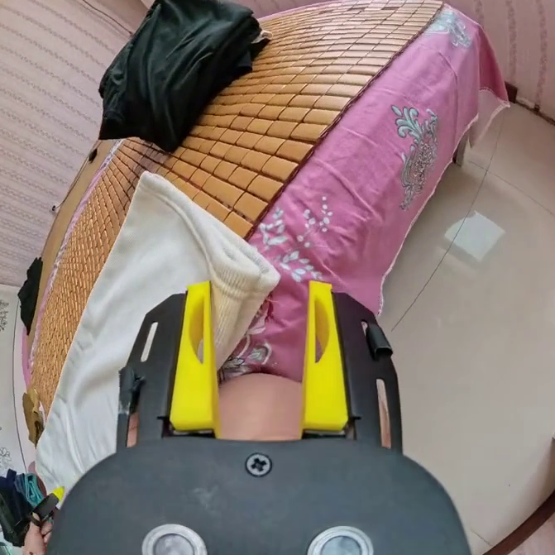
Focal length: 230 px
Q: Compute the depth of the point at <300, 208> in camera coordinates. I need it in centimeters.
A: Approximately 21.4 centimeters
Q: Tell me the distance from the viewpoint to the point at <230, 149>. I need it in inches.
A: Approximately 11.2 inches
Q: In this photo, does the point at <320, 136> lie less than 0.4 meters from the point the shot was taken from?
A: Yes
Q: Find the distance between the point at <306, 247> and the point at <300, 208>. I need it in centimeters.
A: Approximately 3.7 centimeters
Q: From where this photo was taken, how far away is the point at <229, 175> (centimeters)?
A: Approximately 26.8 centimeters
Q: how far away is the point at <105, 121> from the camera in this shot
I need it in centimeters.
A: Approximately 29.9 centimeters
